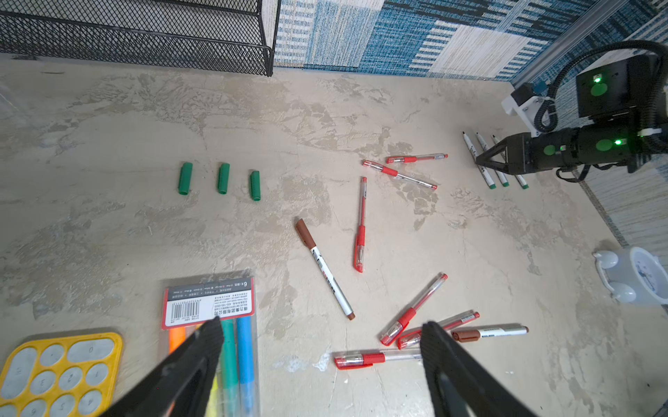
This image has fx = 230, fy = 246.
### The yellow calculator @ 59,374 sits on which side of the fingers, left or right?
Left

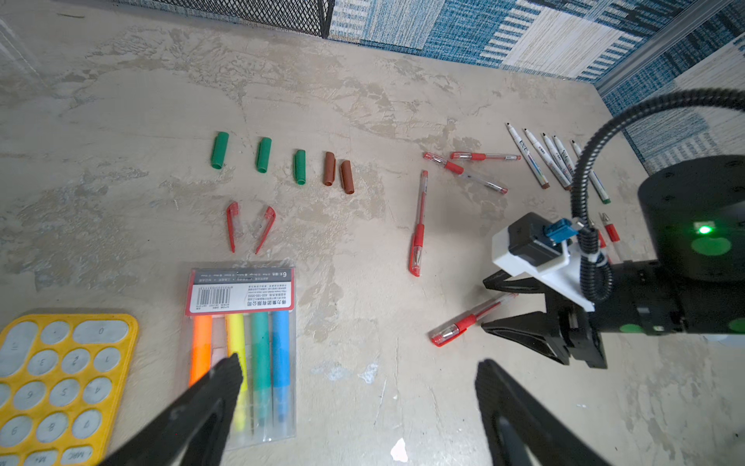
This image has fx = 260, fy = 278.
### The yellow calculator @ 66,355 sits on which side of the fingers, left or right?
Left

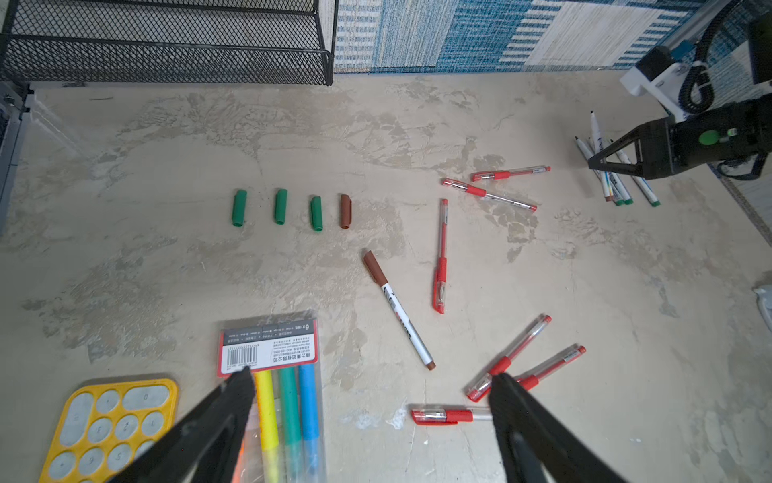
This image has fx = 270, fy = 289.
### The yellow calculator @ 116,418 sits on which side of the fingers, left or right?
Left

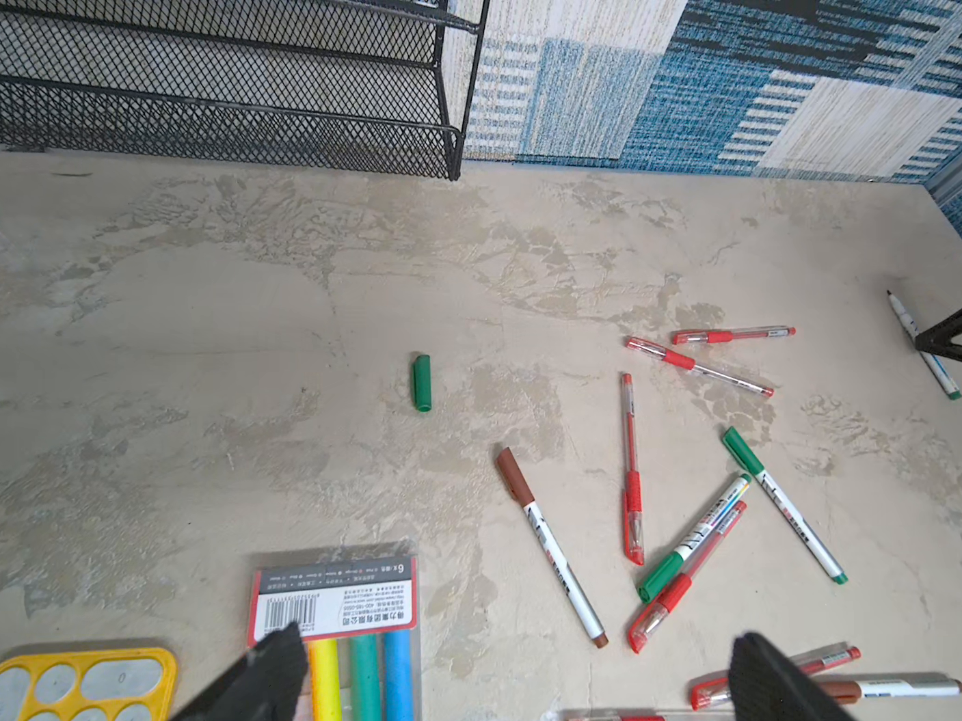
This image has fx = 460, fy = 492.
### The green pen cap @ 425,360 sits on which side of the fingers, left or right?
Left

